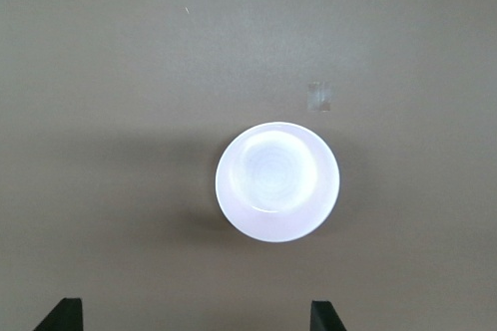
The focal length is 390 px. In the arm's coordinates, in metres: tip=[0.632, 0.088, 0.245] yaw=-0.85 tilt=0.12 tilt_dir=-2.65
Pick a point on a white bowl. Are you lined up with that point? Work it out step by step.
White bowl: pixel (277, 171)
Going straight down, the gripper lands at: (219, 174)
Error right in the picture ~ 0.062 m
Error up in the picture ~ -0.002 m
Picture right, in the arm's axes = (cos(yaw), sin(yaw)) = (cos(-0.85), sin(-0.85)) = (0.660, -0.751)
Picture up, in the arm's axes = (-sin(yaw), cos(yaw)) = (0.751, 0.660)
Move = error right * picture right + error up * picture up = 0.062 * (0.660, -0.751) + (-0.002) * (0.751, 0.660) = (0.039, -0.048) m
Goal = tip + move = (0.632, 0.088) + (0.039, -0.048) = (0.671, 0.040) m
Distance to move = sqrt(0.039**2 + (-0.048)**2) = 0.062 m
Lined up (within 0.02 m)? 0.062 >= 0.02, so no
